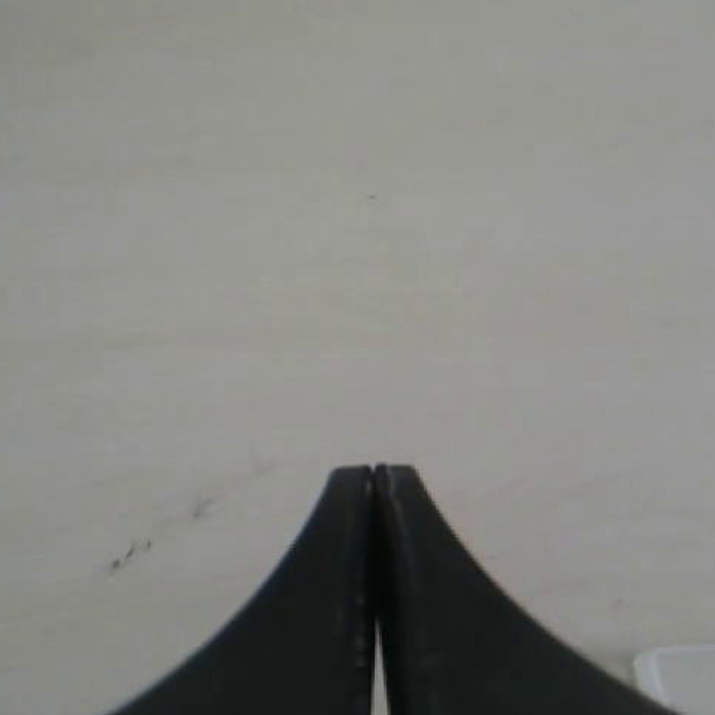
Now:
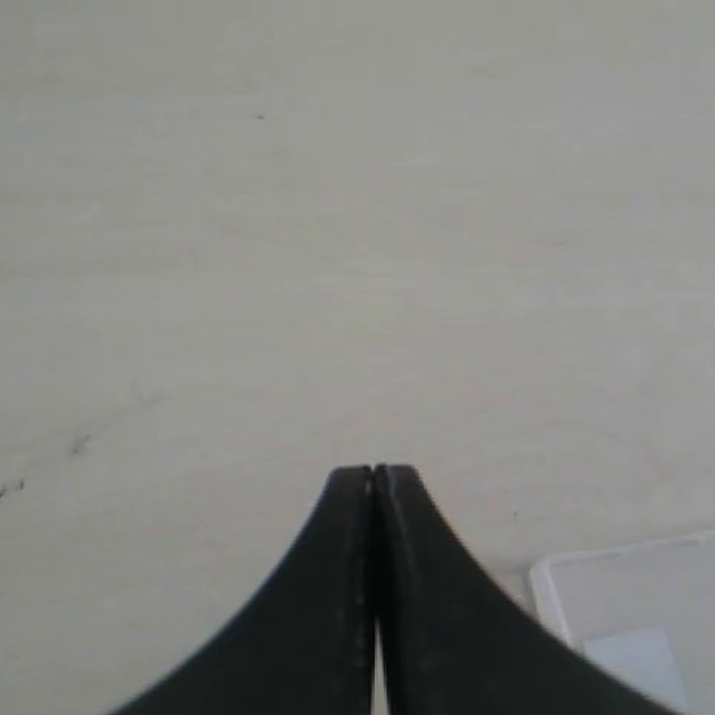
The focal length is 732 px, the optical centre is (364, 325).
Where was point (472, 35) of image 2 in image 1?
[575, 116]
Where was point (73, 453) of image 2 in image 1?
[194, 516]
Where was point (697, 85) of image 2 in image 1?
out of view
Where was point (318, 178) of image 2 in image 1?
[424, 256]
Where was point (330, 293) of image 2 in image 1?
[434, 369]
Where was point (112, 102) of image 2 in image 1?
[235, 183]
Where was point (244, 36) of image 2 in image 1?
[356, 120]
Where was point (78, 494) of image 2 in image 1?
[198, 557]
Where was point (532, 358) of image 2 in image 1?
[635, 442]
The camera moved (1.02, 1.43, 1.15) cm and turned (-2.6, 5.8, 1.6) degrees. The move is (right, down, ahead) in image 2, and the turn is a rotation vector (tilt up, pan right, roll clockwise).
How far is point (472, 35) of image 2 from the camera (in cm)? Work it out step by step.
Match in image 1: (575, 116)
Lens distortion: small
Without the rotation = (575, 116) rotated by (2.6, -5.8, -1.6) degrees = (493, 80)
Disparity in y = 80 - 35 = 45 px
Pixels from centre = 80 - 325 = -245 px
Depth = (focal length * move down - pixels from centre * move ahead) / disparity = (732 * 1.43 - (-245) * 1.15) / 45 = (1046.76 - (-281.75)) / 45 = 1328.51 / 45 = 29.5 cm
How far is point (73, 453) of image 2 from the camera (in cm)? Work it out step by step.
Match in image 1: (194, 516)
Lens distortion: small
Without the rotation = (194, 516) rotated by (2.6, -5.8, -1.6) degrees = (121, 492)
Disparity in x = 121 - 73 = 48 px
Pixels from centre = 121 - 364 = -243 px
Depth = (focal length * move right - pixels from centre * move ahead) / disparity = (732 * 1.02 - (-243) * 1.15) / 48 = (746.64 - (-279.45)) / 48 = 1026.09 / 48 = 21.4 cm
